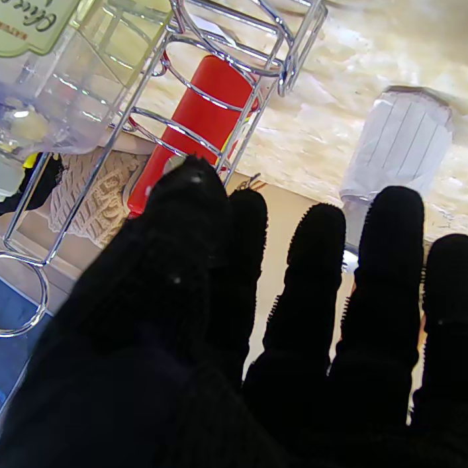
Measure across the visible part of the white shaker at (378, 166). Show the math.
True size ≈ 4.1 cm
Endpoints: (352, 154), (428, 190)
Size in pixels = √((428 - 352)² + (190 - 154)²) = 84 px
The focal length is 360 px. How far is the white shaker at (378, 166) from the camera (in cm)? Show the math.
Depth = focal length × true size / size in pixels = 360 × 4.1 / 84 = 17.6 cm
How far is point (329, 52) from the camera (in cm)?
18.1
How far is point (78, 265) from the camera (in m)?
0.58
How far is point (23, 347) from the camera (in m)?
0.54
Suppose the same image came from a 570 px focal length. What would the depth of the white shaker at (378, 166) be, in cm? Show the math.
Depth = focal length × true size / size in pixels = 570 × 4.1 / 84 = 27.8 cm
